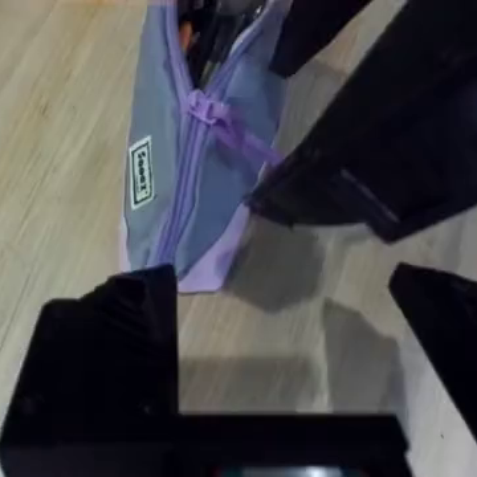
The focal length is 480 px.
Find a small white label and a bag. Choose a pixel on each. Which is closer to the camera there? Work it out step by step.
Small white label: pixel (142, 187), depth ≈ 27.6 cm
Bag: pixel (200, 154), depth ≈ 24.5 cm
Compare the depths: 24.5 < 27.6
Closer: bag
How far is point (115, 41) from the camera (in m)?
0.373
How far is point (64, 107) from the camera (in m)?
0.358
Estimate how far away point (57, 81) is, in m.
0.364
